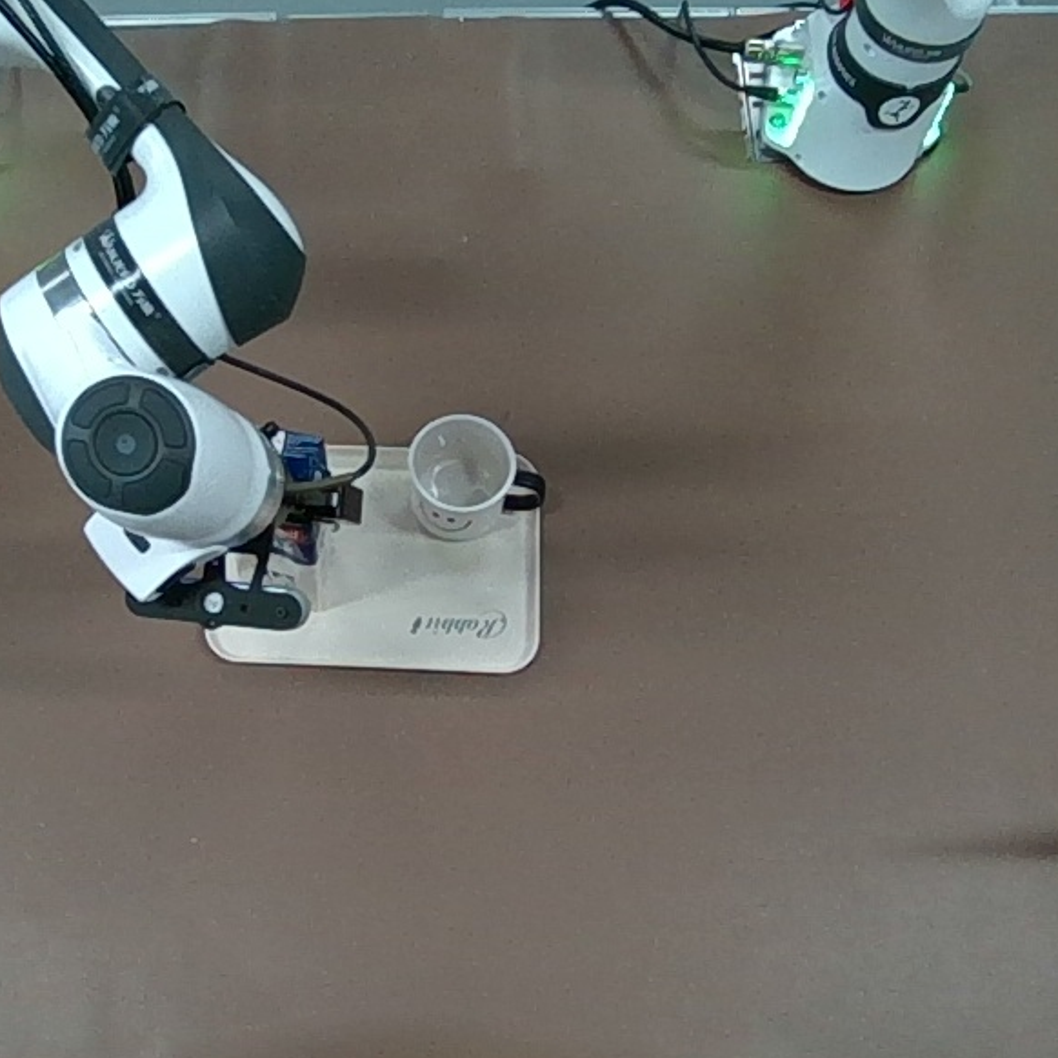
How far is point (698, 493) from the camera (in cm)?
114.9
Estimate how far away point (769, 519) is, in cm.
113.6
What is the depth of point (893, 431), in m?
1.168
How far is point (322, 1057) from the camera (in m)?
0.974
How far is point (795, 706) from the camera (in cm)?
107.5
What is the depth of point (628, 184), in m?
1.278
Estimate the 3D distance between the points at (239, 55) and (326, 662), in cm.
70.5
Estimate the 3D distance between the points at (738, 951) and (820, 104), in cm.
82.2
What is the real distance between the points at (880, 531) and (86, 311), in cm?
82.0
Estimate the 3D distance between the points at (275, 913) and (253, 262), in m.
0.607
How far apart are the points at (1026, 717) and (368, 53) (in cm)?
95.0
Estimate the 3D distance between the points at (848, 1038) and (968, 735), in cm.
28.8
